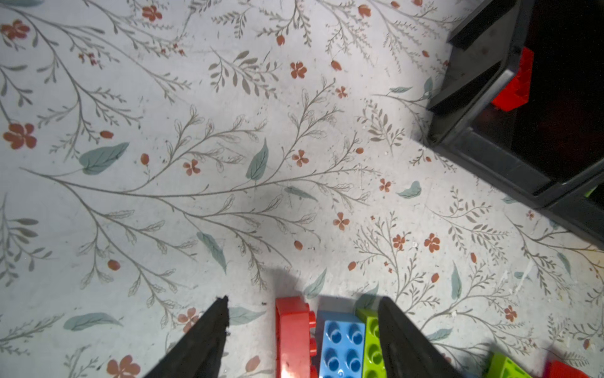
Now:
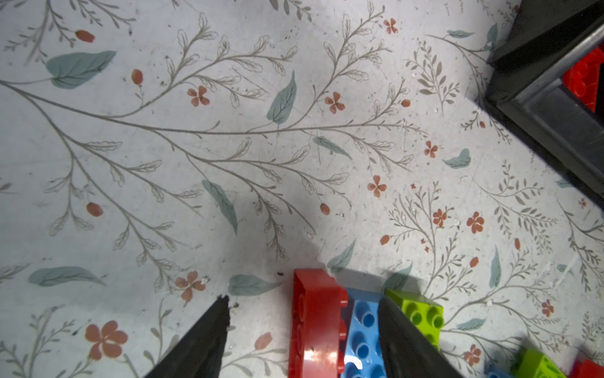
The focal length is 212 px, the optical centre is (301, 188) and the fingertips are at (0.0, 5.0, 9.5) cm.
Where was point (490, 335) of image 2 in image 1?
[459, 343]
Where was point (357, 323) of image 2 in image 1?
[328, 340]
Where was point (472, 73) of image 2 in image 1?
[415, 119]
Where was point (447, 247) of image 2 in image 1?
[409, 266]
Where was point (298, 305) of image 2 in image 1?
[276, 329]
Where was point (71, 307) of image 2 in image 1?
[96, 346]
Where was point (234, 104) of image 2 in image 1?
[219, 170]
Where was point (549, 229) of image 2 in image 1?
[502, 241]
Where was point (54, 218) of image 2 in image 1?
[83, 274]
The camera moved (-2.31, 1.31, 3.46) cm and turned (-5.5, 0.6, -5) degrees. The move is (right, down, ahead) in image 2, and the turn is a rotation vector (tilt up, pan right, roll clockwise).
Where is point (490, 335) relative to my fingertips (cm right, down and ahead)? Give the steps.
Match in image 1: (459, 343)
Lens distortion: small
With the camera's turn undone = (459, 343) rotated by (5.5, -0.6, 5) degrees = (433, 325)
Shift in x = 433 − 490 = -57 px
Pixels from centre = 433 − 301 = 132 px
Depth = (focal length × move right − pixels from centre × move ahead) ÷ shift = (212 × (-2.31) − 132 × 3.46) ÷ (-57) = (-489.72 − 456.72) ÷ (-57) = -946.44 ÷ (-57) = 16.6 cm
Right of the camera ≈ 14.9 cm
Down from the camera ≈ 10.9 cm
From the fingertips = (right, down, depth) − fingertips = (14.9, 10.9, 16.6) − (0.0, 5.0, 9.5) = (14.9, 5.9, 7.1) cm
Between the fingers? no
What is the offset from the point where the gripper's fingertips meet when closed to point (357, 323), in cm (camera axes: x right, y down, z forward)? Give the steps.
Match in image 1: (328, 340)
Lens distortion: small
With the camera's turn undone = (328, 340) rotated by (5.5, -0.6, 5) degrees = (313, 313)
Shift in x = 313 − 357 = -44 px
Pixels from centre = 313 − 301 = 12 px
Depth = (focal length × move right − pixels from centre × move ahead) ÷ shift = (212 × (-2.31) − 12 × 3.46) ÷ (-44) = (-489.72 − 41.52) ÷ (-44) = -531.24 ÷ (-44) = 12.1 cm
Right of the camera ≈ 3.2 cm
Down from the camera ≈ 7.2 cm
From the fingertips = (right, down, depth) − fingertips = (3.2, 7.2, 12.1) − (0.0, 5.0, 9.5) = (3.2, 2.2, 2.6) cm
Between the fingers? no
